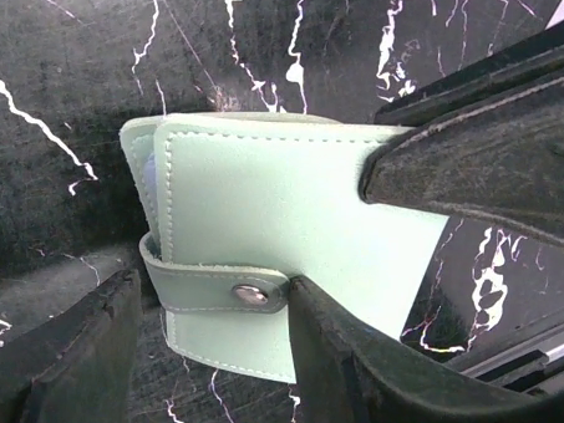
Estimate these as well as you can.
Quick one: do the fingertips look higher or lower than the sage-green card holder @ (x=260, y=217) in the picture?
lower
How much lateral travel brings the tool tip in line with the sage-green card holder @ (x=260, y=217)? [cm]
1.2 centimetres to the right
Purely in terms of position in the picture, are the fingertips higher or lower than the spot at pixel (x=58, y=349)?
higher
